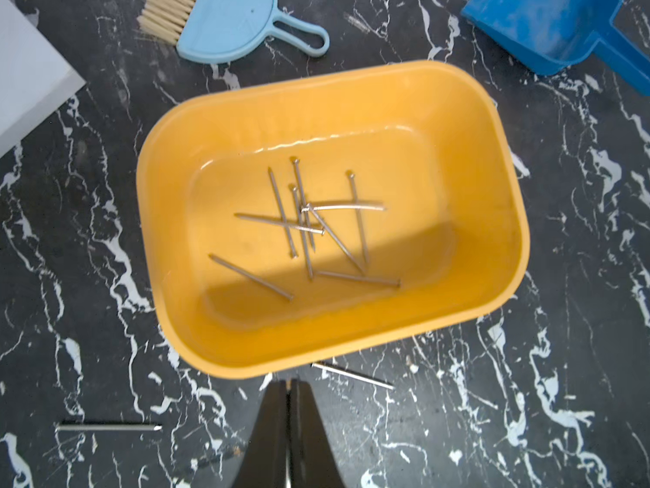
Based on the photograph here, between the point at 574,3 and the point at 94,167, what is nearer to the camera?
the point at 94,167

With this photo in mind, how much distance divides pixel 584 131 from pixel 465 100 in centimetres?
17.3

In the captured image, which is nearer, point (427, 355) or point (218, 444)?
point (218, 444)

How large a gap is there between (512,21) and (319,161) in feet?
0.77

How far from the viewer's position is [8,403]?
19.0cm

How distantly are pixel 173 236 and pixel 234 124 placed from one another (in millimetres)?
85

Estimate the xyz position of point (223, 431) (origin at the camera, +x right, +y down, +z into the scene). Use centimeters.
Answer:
(-8.0, 13.5, 22.2)

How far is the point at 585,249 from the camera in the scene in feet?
0.99

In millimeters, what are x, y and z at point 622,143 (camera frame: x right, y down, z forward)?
(286, -93, 318)

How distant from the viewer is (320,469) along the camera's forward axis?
0.06 metres

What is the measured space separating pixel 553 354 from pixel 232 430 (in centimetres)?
28.1

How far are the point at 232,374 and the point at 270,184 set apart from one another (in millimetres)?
136

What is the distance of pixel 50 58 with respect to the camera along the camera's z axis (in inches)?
7.59

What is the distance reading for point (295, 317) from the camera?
0.23 meters

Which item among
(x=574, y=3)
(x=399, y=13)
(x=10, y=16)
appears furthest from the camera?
(x=574, y=3)

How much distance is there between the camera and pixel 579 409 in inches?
11.32

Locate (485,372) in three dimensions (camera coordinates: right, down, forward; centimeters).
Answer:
(13.4, 10.2, 27.1)

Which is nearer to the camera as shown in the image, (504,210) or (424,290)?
(504,210)

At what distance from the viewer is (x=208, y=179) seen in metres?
0.23

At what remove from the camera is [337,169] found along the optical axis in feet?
0.81

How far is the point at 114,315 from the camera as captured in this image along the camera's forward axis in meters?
0.21

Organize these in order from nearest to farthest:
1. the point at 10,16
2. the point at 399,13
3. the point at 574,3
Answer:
the point at 10,16
the point at 399,13
the point at 574,3

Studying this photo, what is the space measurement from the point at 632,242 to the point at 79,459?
1.650ft
